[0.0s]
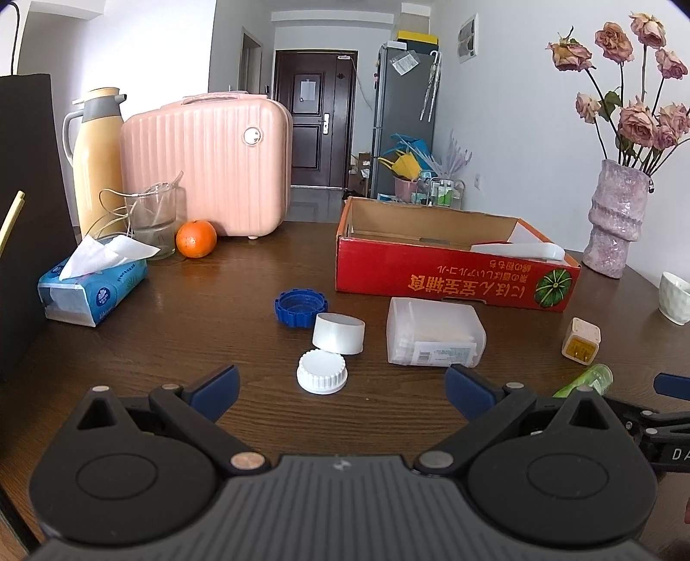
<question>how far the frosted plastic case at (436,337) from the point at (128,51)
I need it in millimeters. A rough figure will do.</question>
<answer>3329 mm.</answer>
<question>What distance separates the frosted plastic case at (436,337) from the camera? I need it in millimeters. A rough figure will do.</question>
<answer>256 mm.</answer>
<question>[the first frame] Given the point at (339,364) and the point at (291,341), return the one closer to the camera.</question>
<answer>The point at (339,364).</answer>
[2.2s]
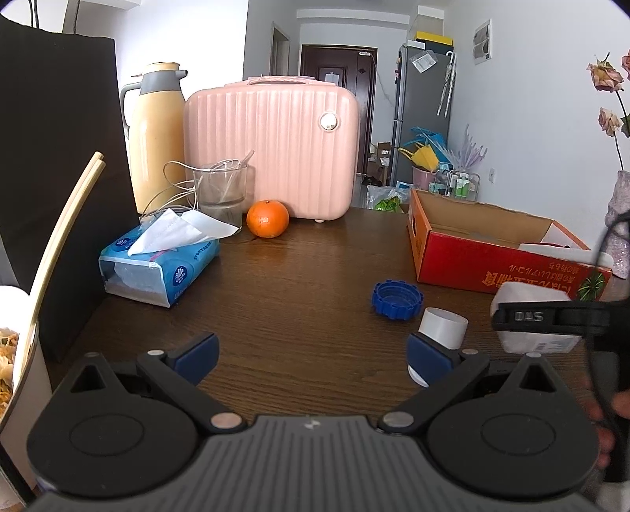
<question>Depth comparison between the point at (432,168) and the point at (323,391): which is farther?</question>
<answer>The point at (432,168).</answer>
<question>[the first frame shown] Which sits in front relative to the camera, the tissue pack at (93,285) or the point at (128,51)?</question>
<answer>The tissue pack at (93,285).</answer>
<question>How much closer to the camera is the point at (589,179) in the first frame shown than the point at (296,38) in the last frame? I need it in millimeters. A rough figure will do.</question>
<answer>2652 mm.</answer>
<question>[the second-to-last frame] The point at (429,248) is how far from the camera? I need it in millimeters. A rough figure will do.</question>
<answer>343 mm.</answer>
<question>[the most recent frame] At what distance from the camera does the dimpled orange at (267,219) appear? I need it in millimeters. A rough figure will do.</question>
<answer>416 mm.</answer>
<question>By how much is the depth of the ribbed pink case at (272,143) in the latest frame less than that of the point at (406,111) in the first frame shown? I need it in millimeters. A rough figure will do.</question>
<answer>2171 mm.</answer>
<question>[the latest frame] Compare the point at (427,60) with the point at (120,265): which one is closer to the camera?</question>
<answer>The point at (120,265).</answer>
